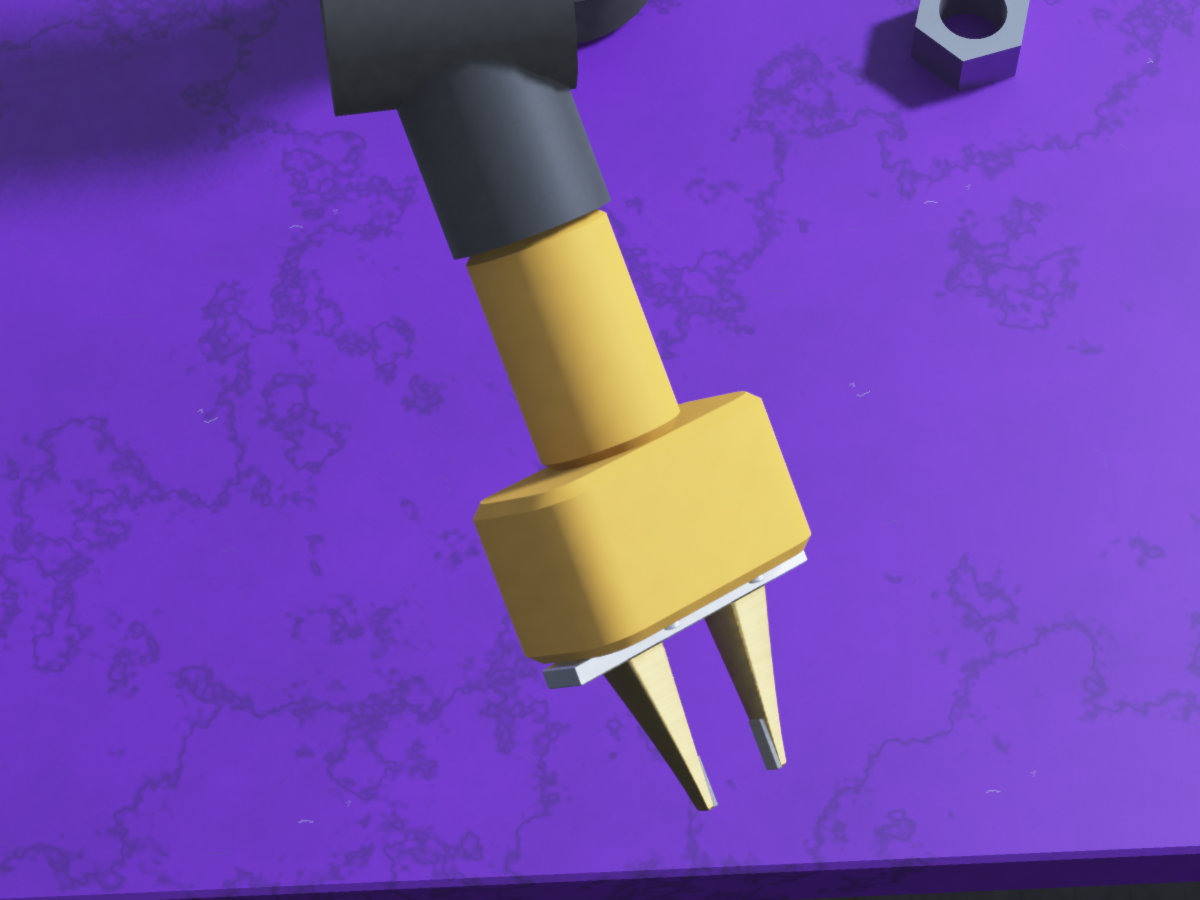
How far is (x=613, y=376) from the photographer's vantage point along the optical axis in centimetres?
103.1

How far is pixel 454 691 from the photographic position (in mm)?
1252

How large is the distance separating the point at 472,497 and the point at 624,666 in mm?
253

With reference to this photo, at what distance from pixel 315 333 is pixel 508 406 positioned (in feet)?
0.241

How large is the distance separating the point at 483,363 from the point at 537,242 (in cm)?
28.6

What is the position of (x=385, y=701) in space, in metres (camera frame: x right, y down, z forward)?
(-0.071, 0.084, 1.250)

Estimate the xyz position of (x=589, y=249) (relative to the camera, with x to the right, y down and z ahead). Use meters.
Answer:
(-0.003, -0.055, 1.030)

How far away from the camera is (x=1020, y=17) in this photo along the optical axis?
1.352 meters

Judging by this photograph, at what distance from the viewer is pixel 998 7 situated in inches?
53.69

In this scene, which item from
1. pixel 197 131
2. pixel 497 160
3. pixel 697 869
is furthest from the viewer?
pixel 197 131

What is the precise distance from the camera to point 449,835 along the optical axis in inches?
48.36

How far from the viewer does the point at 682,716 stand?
1.050 meters

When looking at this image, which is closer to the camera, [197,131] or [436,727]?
[436,727]

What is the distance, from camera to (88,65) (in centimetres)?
136.3

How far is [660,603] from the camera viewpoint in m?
1.027

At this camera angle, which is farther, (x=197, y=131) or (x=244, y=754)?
(x=197, y=131)

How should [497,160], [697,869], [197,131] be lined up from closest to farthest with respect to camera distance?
[497,160] → [697,869] → [197,131]

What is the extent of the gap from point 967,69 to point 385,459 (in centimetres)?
25.5

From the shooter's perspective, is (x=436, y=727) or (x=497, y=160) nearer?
(x=497, y=160)

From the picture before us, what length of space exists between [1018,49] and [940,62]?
0.028m

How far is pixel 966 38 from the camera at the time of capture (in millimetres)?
1348

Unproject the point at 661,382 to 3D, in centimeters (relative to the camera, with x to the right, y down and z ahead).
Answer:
(1.7, -1.9, 104.3)

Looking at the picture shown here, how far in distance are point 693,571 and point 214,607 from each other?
0.278 meters
